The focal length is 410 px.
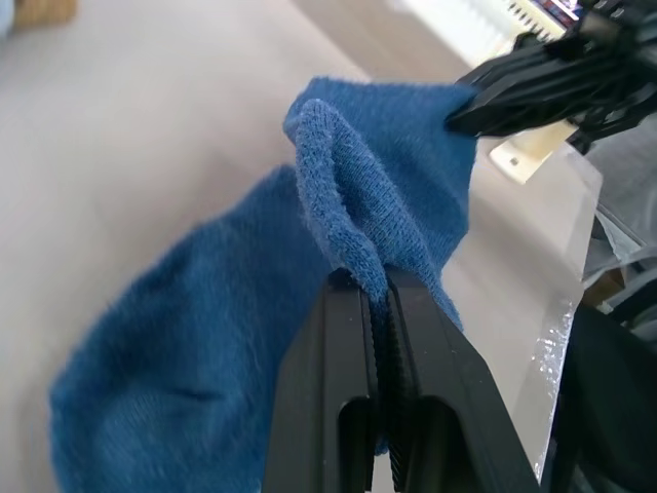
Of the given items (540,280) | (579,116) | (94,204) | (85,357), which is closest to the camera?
(85,357)

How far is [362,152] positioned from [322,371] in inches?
2.61

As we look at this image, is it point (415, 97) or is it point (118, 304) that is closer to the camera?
point (118, 304)

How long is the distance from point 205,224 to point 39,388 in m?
0.076

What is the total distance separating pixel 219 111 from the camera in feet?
0.725

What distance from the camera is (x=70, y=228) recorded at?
14.0 cm

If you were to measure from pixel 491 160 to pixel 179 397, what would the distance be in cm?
34.6

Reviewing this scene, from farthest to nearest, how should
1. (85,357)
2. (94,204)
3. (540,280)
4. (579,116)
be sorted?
(540,280), (579,116), (94,204), (85,357)

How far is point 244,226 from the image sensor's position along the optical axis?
16.5 centimetres

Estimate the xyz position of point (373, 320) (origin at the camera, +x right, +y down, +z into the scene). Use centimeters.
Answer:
(0.8, 1.4, 7.8)

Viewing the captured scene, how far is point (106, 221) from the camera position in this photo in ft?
0.485

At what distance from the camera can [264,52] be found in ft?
0.937

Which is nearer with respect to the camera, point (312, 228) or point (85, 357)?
point (312, 228)

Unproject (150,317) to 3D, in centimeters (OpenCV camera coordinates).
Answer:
(-5.8, 2.3, 13.1)

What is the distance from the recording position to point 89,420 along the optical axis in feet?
0.359

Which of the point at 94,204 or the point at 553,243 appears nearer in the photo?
the point at 94,204

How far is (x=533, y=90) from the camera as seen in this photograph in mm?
167

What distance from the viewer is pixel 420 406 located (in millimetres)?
60

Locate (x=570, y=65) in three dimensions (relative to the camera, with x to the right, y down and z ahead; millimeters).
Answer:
(100, -76, 167)

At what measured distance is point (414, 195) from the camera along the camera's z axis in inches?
6.46

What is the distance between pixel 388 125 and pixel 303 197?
8.8 cm

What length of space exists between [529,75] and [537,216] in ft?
0.701

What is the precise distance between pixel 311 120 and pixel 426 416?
0.075 m
